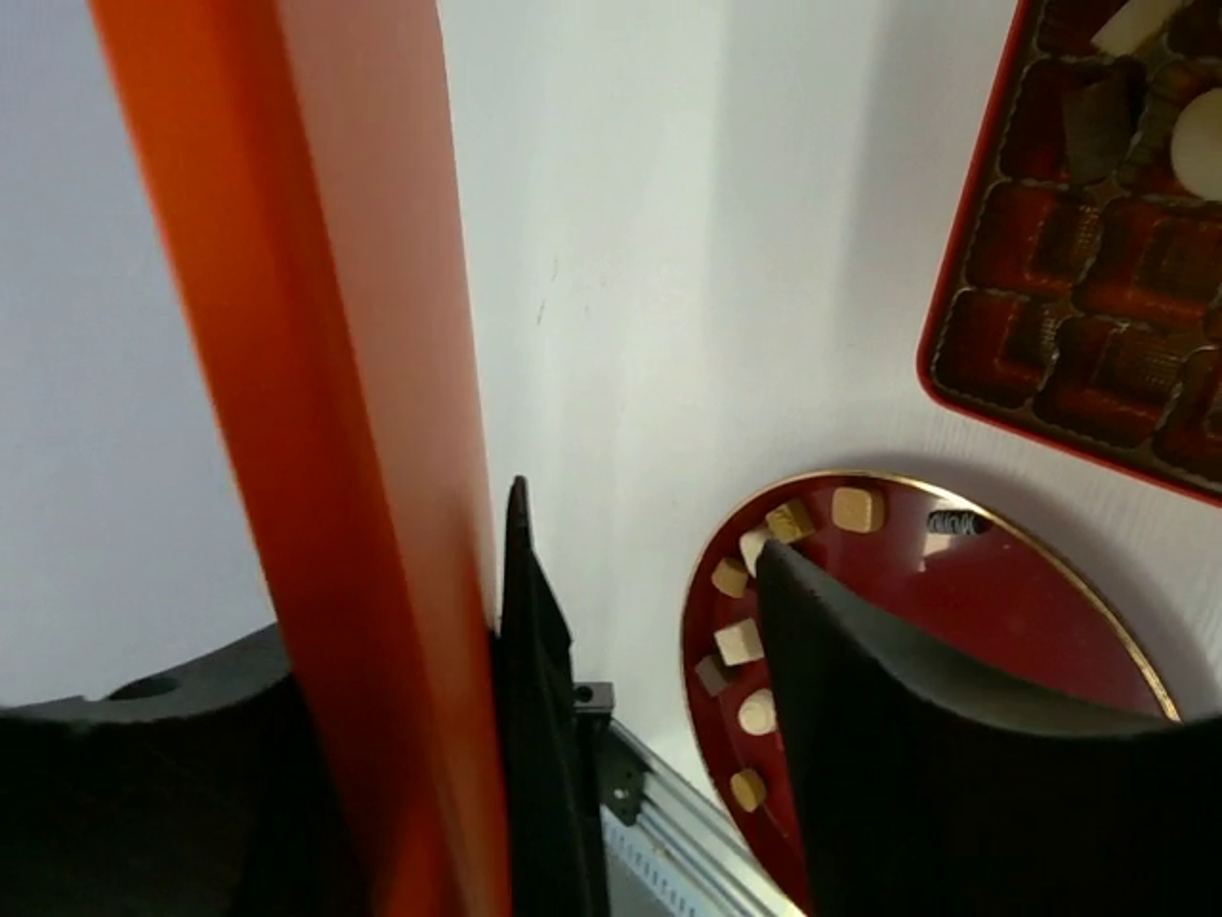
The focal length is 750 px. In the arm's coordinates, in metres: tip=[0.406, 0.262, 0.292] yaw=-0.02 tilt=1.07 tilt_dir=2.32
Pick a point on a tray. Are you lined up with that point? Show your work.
Tray: at (1075, 323)
Going straight down, the gripper lands at: (1055, 440)
Offset right in the picture ~ -0.003 m
Offset up in the picture ~ 0.044 m
Picture right, in the arm's axes = (cos(yaw), sin(yaw)) = (cos(-0.02), sin(-0.02)) = (1.000, -0.020)
Picture up, in the arm's axes = (-sin(yaw), cos(yaw)) = (0.020, 1.000)
Move = offset right * picture right + offset up * picture up = -0.003 * (1.000, -0.020) + 0.044 * (0.020, 1.000) = (-0.002, 0.044) m
New position = tip + move = (0.406, 0.262) + (-0.002, 0.044) = (0.404, 0.306) m
Length of the move = sqrt((-0.002)**2 + 0.044**2) = 0.044 m
Lined up (within 0.02 m)? 0.044 >= 0.02, so no
